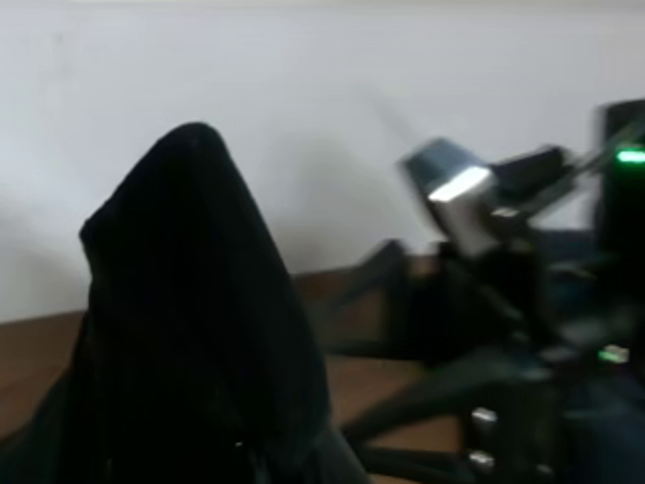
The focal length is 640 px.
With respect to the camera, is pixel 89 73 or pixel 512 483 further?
pixel 89 73

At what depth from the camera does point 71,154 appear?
0.52 metres

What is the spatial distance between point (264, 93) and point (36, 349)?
0.34m

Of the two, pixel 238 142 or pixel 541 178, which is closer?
pixel 541 178

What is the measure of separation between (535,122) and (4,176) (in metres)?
0.56

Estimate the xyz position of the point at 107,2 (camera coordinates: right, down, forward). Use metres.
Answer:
(-0.152, -0.169, 0.436)

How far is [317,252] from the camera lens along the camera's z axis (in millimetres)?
756

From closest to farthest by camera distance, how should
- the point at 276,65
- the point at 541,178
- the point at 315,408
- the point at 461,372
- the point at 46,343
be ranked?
1. the point at 315,408
2. the point at 461,372
3. the point at 541,178
4. the point at 276,65
5. the point at 46,343

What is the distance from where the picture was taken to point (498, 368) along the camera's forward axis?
244mm

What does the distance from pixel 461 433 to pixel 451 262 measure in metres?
0.08

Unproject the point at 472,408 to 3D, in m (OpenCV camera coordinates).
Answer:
(0.056, 0.063, 0.246)

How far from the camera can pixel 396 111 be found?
0.63 meters

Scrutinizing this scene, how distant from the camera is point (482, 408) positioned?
24.7 centimetres

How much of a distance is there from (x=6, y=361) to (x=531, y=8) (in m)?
0.61

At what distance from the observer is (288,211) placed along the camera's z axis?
0.68 m

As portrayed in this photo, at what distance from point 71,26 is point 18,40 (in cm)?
3.8

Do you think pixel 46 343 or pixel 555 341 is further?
pixel 46 343

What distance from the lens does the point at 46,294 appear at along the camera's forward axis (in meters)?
0.63

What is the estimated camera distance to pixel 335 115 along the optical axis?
60.4 centimetres

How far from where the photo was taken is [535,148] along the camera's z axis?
0.77 meters

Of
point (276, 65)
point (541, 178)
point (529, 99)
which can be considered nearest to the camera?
point (541, 178)

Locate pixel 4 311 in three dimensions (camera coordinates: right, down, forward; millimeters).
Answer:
(-318, 70, 623)

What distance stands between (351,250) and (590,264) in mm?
486
